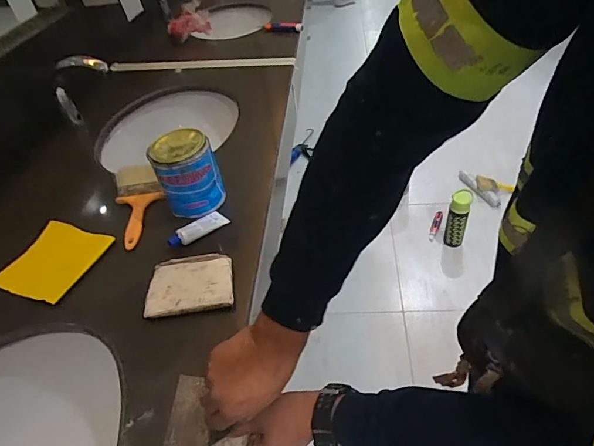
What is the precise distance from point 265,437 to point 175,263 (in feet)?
1.065

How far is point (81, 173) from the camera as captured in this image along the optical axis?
3.660 feet

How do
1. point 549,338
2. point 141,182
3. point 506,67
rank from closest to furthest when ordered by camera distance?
point 506,67, point 549,338, point 141,182

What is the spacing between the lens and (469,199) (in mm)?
1547

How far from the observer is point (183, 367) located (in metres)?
0.554

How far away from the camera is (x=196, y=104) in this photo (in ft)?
3.941

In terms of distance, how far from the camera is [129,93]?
49.40 inches

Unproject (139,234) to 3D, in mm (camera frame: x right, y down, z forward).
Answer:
(-277, 20, 730)

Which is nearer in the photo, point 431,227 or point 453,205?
point 453,205

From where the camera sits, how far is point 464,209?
5.108 ft

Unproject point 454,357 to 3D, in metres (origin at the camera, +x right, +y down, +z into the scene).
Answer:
(0.555, 0.473, 1.333)

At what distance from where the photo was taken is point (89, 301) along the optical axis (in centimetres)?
63.7

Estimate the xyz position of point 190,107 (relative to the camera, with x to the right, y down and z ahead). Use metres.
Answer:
(-0.308, -0.339, 1.194)

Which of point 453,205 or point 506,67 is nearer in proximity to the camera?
point 506,67

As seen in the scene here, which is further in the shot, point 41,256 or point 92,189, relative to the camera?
point 92,189

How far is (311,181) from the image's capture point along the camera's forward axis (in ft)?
1.188

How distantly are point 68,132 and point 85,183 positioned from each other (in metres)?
0.146

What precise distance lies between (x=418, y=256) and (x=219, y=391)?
1.504 metres

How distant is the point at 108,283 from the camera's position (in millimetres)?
661

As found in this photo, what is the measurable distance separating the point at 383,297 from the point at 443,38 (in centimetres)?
139.2

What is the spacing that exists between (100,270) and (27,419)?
25.2 cm

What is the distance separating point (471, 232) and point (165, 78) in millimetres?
1379

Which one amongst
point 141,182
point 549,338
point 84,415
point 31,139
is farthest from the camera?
point 31,139
